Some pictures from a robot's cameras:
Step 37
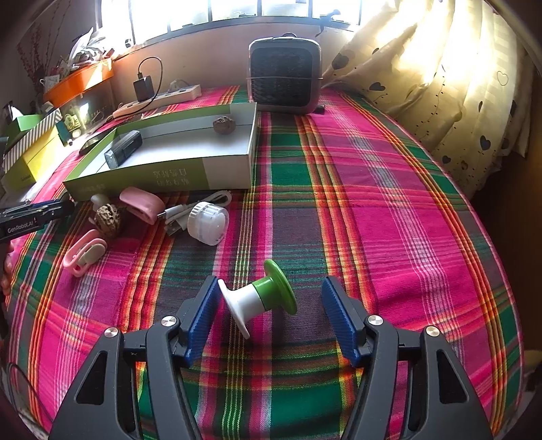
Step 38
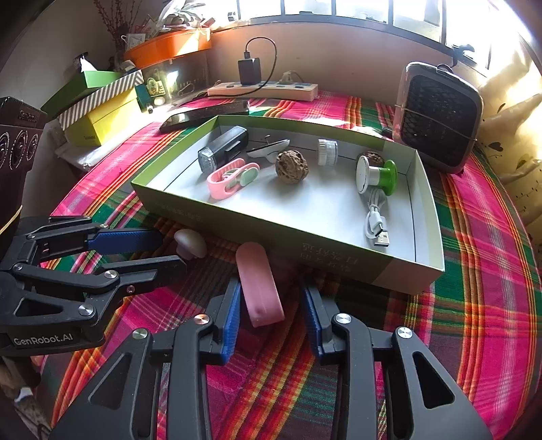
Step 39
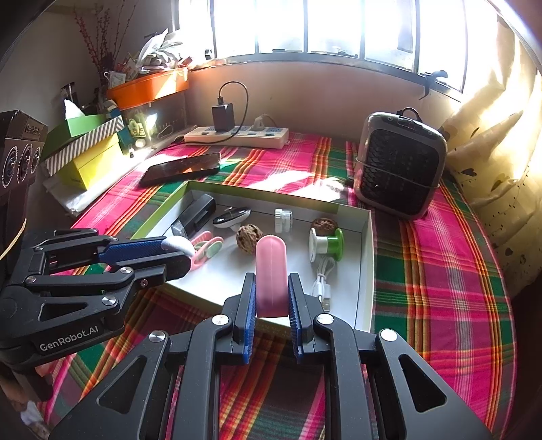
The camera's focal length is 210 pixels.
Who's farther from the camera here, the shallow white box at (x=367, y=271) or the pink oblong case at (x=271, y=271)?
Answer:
shallow white box
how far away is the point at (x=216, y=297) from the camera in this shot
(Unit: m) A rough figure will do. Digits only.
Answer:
0.18
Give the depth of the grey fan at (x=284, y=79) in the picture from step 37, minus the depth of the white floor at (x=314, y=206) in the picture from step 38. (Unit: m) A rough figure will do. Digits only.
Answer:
0.09
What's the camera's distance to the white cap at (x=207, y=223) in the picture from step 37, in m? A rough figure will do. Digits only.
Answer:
0.13
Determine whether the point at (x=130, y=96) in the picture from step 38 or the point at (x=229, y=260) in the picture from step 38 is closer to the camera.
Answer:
point at (x=229, y=260) in the picture from step 38
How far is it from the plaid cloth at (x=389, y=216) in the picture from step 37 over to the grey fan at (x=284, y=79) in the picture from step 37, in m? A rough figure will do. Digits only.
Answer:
0.25
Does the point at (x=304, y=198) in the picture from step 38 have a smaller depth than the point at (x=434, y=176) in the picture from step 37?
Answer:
yes
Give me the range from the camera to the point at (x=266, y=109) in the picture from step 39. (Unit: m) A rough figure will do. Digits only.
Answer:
0.52
